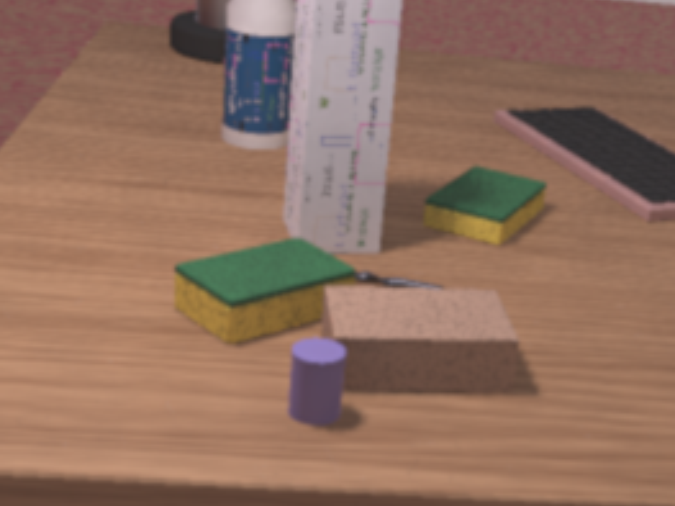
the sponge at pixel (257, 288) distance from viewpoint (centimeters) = 90.6
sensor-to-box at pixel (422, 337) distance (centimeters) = 84.2
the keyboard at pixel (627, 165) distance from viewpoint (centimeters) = 127.4
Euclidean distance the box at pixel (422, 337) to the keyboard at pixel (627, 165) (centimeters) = 50.9
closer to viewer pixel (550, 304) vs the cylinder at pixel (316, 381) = cylinder at pixel (316, 381)
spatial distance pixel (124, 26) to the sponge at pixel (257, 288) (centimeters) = 85.6
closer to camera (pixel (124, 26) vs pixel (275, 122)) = pixel (275, 122)
